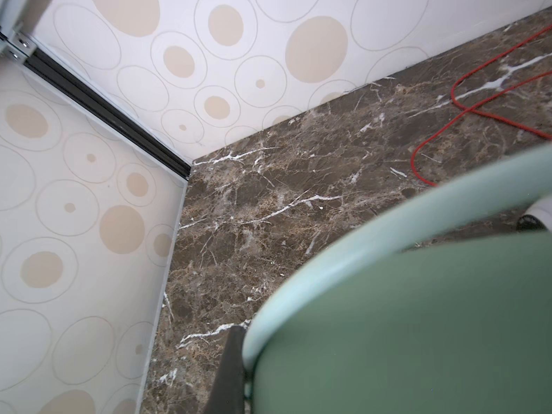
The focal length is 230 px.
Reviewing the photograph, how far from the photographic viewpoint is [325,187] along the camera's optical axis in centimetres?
41.2

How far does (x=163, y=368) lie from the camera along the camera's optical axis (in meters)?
0.415

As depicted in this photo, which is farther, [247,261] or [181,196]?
[181,196]

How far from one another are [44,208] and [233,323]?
0.386 metres

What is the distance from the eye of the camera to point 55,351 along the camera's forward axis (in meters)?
0.358

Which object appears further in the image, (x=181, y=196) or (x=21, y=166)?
(x=181, y=196)

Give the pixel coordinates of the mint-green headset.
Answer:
(425, 324)

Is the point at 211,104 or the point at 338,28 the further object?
the point at 211,104

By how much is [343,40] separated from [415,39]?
0.373ft

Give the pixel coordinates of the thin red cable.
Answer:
(413, 161)

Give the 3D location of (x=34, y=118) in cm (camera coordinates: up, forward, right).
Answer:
(15.3, 38.4, -44.6)

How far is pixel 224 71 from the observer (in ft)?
1.449

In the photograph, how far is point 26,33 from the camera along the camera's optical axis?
1.194 feet

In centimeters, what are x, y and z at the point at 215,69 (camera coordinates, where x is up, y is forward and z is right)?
(24.5, 43.7, -11.8)

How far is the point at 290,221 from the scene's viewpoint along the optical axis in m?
0.417

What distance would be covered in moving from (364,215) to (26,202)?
1.826ft

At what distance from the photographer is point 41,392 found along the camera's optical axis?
334 millimetres

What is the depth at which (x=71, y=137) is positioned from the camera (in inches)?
17.12

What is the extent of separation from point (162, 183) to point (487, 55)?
2.227 ft
